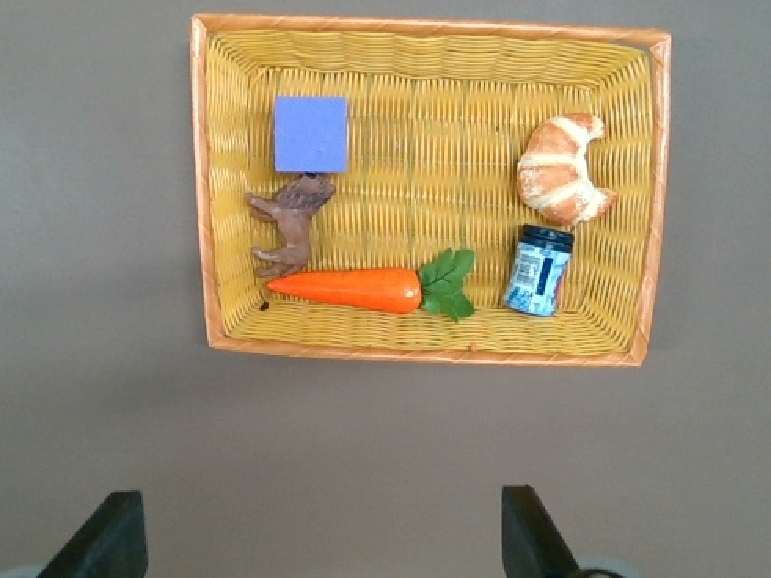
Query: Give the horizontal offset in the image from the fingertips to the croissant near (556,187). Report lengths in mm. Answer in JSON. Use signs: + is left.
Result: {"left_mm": -178}
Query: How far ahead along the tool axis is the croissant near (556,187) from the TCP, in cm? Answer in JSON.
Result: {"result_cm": 37.2}
